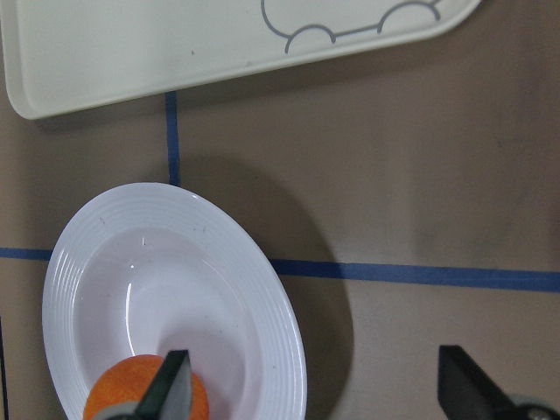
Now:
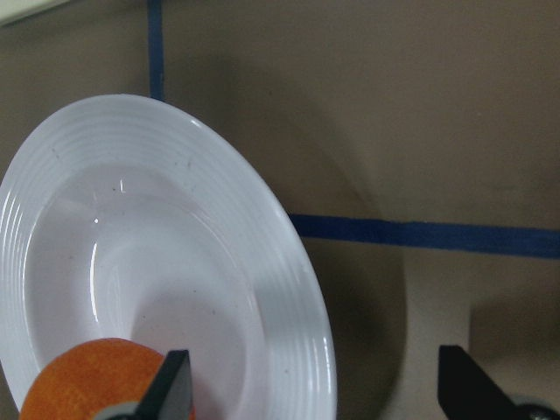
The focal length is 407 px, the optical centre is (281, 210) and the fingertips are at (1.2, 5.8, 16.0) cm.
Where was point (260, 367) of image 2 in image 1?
[256, 367]
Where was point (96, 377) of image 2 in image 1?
[141, 381]
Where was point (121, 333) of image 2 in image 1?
[149, 351]
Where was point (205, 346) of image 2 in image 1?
[214, 356]
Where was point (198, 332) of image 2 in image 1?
[209, 346]
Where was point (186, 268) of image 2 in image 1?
[199, 300]
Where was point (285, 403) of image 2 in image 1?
[274, 390]
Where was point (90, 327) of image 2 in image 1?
[124, 348]
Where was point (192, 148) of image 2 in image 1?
[205, 220]
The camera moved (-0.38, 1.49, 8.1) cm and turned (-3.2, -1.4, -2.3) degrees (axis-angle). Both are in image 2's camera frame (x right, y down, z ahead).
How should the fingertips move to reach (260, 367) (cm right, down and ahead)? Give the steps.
In image 1: (256, 367)
Lens distortion: small
Without the rotation = (256, 367) rotated by (3.2, 1.4, 2.3) degrees = (261, 340)
Shift in y = 340 - 367 = -27 px
Pixels from centre = 340 - 210 = 130 px
Depth = (focal length * move down - pixels from centre * move ahead) / shift = (407 * 1.49 - 130 * 8.1) / (-27) = (606.43 - 1053) / (-27) = -446.57 / (-27) = 16.5 cm
Right of the camera = (x - centre x) * depth / focal length = (260 - 281) * 16.5 / 407 = -0.9 cm
Down from the camera = (y - centre y) * depth / focal length = (367 - 210) * 16.5 / 407 = 6.4 cm
From the fingertips = (right, down, depth) - fingertips = (-0.9, 6.4, 16.5) - (1.2, 5.8, 16.0) = (-2.1, 0.6, 0.5) cm
Between the fingers? maybe
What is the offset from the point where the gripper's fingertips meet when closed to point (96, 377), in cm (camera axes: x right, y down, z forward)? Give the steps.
In image 1: (141, 381)
Lens distortion: small
Without the rotation = (141, 381) rotated by (3.2, 1.4, 2.3) degrees = (149, 348)
Shift in x = 149 - 96 = 53 px
Pixels from centre = 149 - 281 = -132 px
Depth = (focal length * move right - pixels from centre * move ahead) / shift = (407 * (-0.38) - (-132) * 8.1) / 53 = (-154.66 - (-1069.2)) / 53 = 914.54 / 53 = 17.3 cm
Right of the camera = (x - centre x) * depth / focal length = (96 - 281) * 17.3 / 407 = -7.9 cm
Down from the camera = (y - centre y) * depth / focal length = (377 - 210) * 17.3 / 407 = 7.1 cm
From the fingertips = (right, down, depth) - fingertips = (-7.9, 7.1, 17.3) - (1.2, 5.8, 16.0) = (-9.1, 1.3, 1.3) cm
Between the fingers? no
